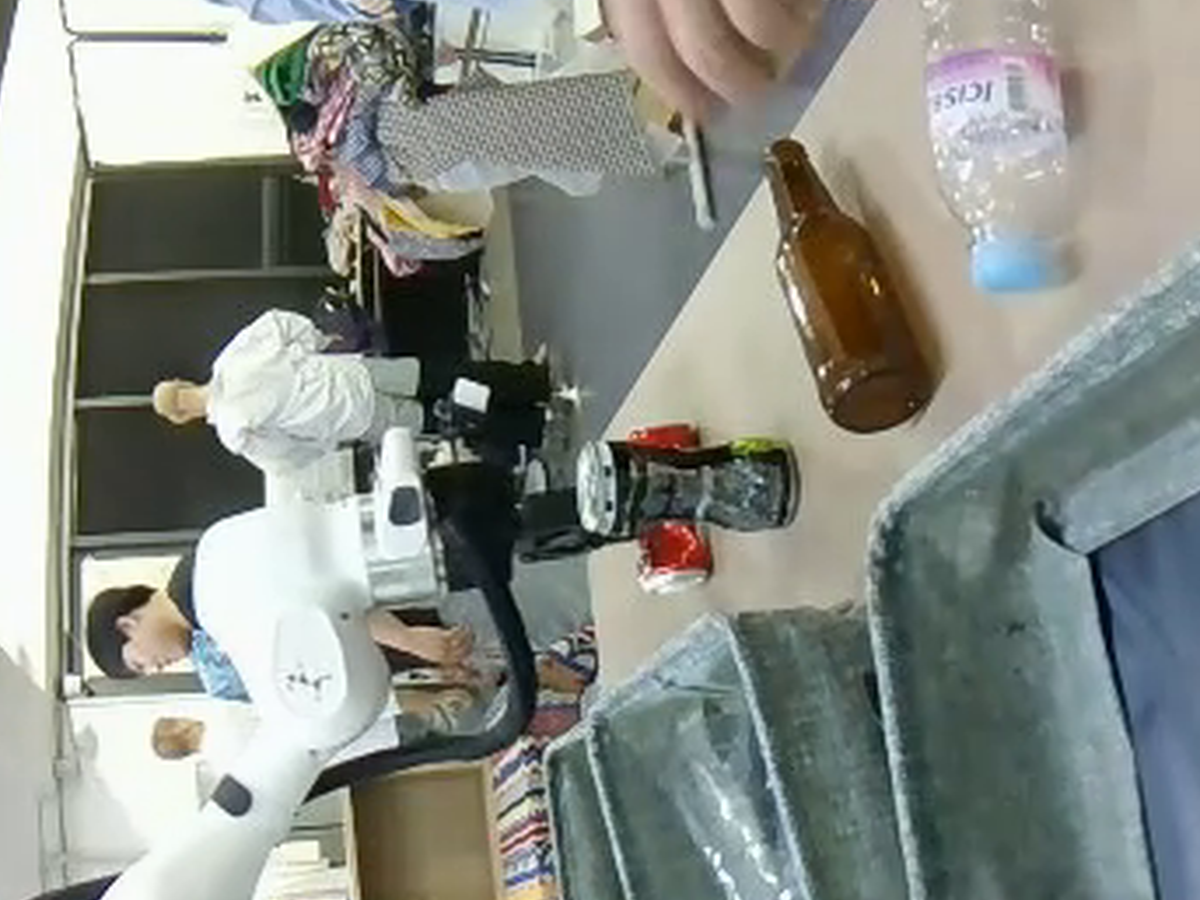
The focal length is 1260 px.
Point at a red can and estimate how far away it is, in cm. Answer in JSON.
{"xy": [676, 572], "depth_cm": 97.4}
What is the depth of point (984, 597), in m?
0.509
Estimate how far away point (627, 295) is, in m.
4.128
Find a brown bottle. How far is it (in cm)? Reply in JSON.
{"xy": [855, 327], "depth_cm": 60.1}
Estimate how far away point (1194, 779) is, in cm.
43.5
